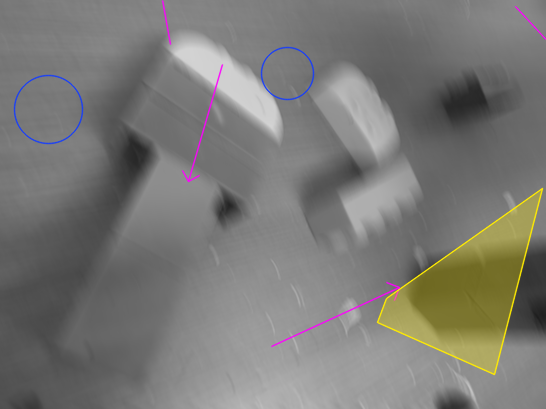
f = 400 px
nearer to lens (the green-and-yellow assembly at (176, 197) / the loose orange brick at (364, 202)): The green-and-yellow assembly
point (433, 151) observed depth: 12.6 inches
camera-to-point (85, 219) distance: 6.5 inches
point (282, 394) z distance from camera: 7.7 inches
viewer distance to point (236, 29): 9.4 inches
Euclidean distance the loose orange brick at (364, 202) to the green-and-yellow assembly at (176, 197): 4.1 inches
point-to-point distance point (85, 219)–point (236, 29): 5.5 inches
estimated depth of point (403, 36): 13.3 inches
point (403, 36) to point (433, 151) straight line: 3.7 inches
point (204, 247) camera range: 7.6 inches
